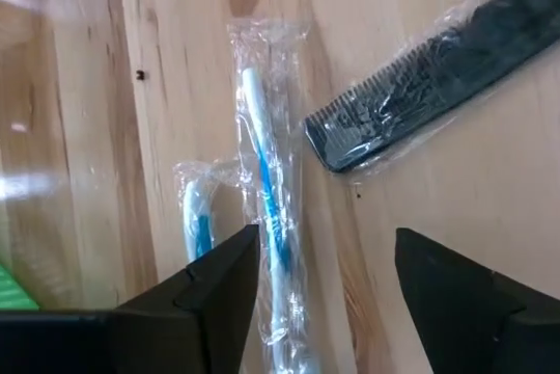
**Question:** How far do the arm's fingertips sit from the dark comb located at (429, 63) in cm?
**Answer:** 9.7 cm

